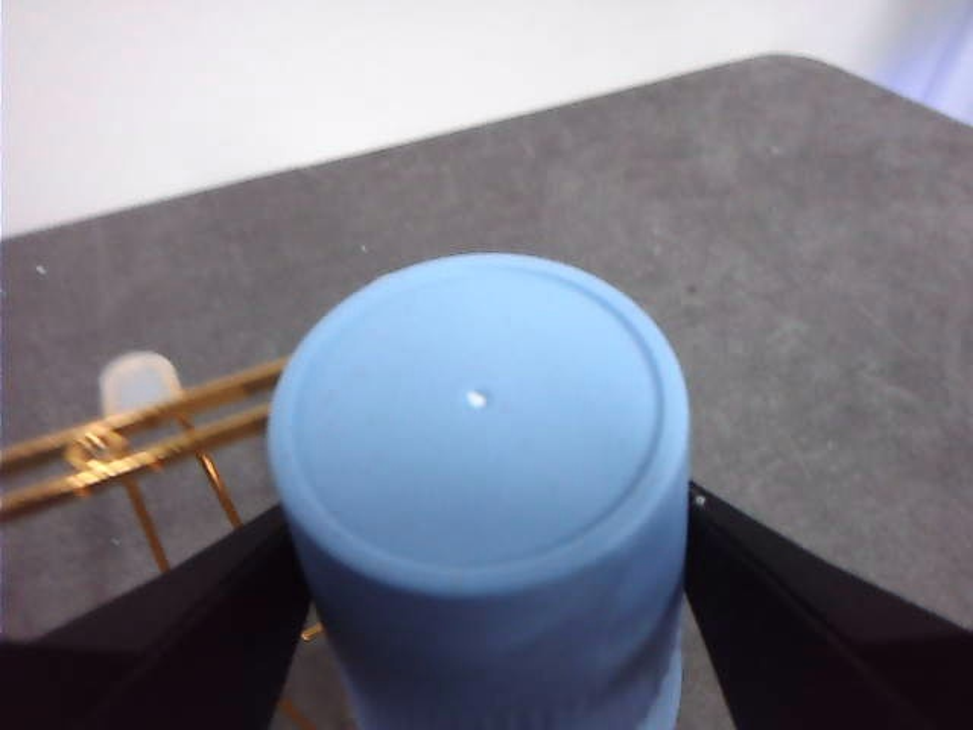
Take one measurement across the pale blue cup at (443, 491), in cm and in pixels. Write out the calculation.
Actual size ≈ 5.2 cm
Edges: (280, 491), (686, 491)
Size in the image = 686 − 280 = 406 px
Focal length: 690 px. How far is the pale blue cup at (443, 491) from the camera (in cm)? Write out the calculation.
Depth = focal length × actual size / size in the image = 690 × 5.2 / 406 = 8.8 cm
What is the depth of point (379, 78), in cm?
56.1
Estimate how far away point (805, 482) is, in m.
0.349
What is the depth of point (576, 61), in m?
0.638
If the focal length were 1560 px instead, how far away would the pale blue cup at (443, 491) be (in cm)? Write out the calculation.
Depth = focal length × actual size / size in the image = 1560 × 5.2 / 406 = 20.0 cm
